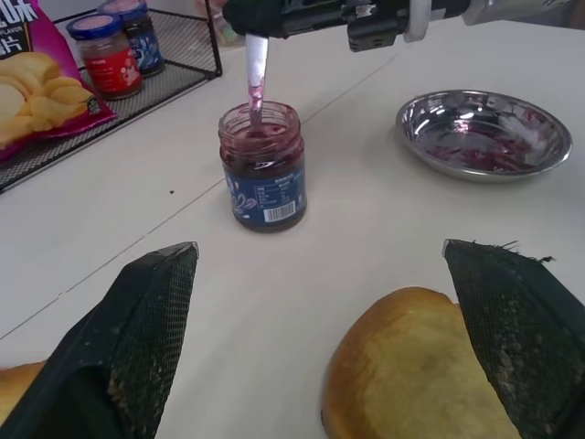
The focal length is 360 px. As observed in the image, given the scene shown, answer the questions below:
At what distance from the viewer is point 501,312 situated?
7.6 centimetres

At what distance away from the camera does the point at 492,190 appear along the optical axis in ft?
0.961

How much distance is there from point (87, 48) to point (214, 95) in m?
0.152

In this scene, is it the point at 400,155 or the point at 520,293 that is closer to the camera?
the point at 520,293

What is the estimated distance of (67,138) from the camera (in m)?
0.388

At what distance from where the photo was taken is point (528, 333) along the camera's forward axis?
2.65 inches

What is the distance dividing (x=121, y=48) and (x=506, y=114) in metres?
0.431

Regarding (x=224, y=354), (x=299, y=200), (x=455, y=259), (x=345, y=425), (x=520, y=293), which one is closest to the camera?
(x=520, y=293)

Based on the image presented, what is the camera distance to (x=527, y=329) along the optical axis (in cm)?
6.8

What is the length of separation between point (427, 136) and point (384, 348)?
0.230 metres

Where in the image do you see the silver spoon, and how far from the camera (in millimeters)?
(257, 68), 232 millimeters

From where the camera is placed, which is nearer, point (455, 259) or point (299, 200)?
point (455, 259)

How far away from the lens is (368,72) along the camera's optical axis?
0.468m

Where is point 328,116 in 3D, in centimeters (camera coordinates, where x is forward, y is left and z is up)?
(39.5, -4.0, 11.5)

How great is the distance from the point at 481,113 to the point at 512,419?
1.118ft

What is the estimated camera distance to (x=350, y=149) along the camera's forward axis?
34.8 centimetres

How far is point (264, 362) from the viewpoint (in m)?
0.206

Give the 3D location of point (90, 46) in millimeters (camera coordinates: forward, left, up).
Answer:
(414, 232, 204)
